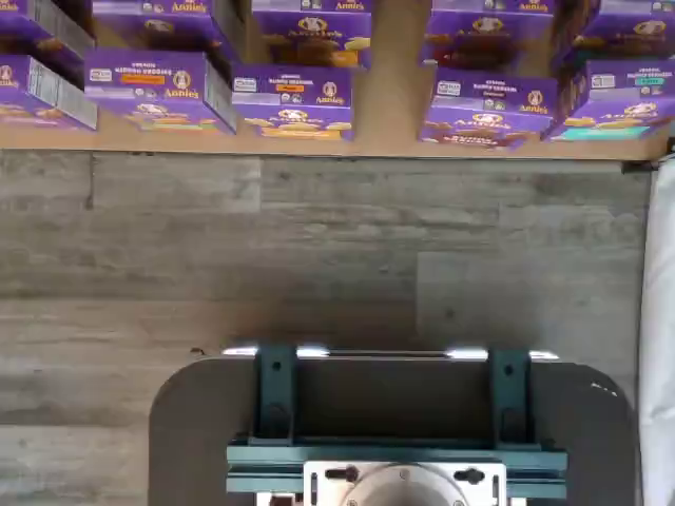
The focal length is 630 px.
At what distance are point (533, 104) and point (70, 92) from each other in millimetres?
584

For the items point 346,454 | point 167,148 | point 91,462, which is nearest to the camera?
point 346,454

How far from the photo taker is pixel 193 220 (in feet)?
3.26

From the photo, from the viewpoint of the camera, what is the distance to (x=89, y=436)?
3.288 ft

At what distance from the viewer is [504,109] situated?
71.2 cm

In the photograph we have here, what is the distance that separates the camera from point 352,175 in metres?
0.98

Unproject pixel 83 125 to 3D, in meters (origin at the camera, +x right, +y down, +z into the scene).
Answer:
(-0.366, -0.193, 0.894)

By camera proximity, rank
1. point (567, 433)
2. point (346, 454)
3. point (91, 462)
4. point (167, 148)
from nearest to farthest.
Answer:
point (346, 454) < point (567, 433) < point (167, 148) < point (91, 462)

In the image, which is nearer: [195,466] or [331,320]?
[195,466]

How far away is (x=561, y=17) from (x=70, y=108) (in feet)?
2.15

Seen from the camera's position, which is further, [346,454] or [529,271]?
[529,271]

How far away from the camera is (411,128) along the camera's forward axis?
91.7 centimetres

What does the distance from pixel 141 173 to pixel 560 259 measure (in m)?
0.66

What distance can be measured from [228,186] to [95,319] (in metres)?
0.29

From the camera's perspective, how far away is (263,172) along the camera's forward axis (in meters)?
0.99

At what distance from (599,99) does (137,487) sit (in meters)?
0.86

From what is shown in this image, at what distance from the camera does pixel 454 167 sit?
3.216 feet

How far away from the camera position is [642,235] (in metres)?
0.97

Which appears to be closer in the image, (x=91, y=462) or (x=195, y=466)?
(x=195, y=466)

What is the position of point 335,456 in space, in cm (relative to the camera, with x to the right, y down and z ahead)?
(-1.0, 17.9, 59.3)

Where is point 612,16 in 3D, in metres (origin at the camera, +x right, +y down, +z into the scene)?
(0.289, -0.270, 0.697)

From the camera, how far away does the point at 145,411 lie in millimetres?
999

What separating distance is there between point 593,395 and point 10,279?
0.86m
